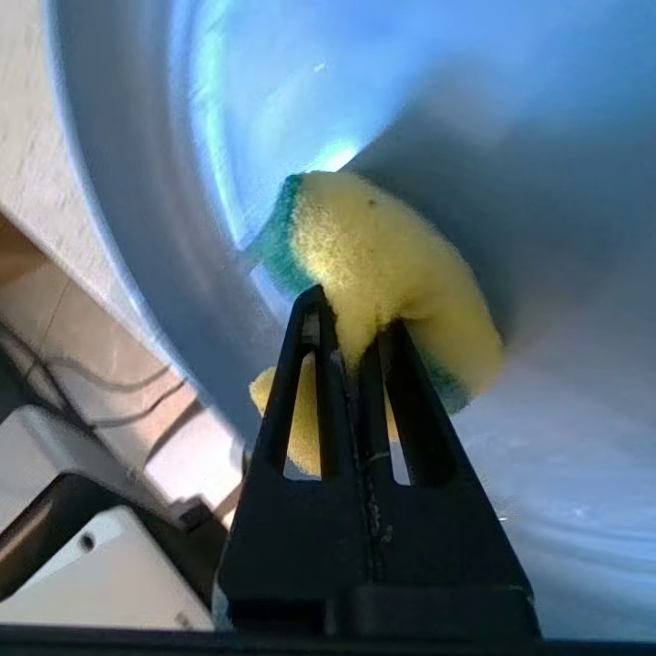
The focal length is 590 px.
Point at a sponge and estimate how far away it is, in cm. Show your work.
Position in the image: (347, 242)
Opposite edges: (292, 176), (473, 397)
Size in the image = sqrt((473 - 292)**2 + (397 - 176)**2) = 286 px
Real size ~ 6.6 cm
Depth = focal length * real size / size in the image = 590 * 6.6 / 286 = 13.6 cm
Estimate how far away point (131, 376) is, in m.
1.498
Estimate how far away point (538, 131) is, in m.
0.132
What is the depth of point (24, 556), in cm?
36.7
